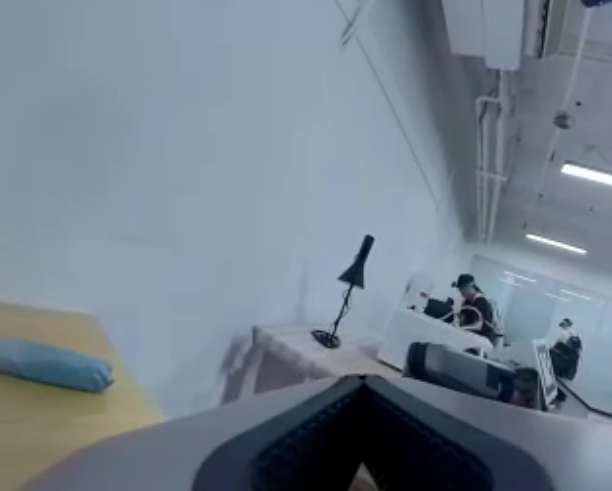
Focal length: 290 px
The distance from the camera to the surface at (395, 364) is 45.2 inches.
The camera is separated from the surface at (296, 57) by 39.5 inches.
The surface at (286, 75) and the surface at (352, 147) are 23.4 inches apart.
Comparing the surface at (352, 147) with the surface at (151, 94), the nearer to the camera is the surface at (151, 94).
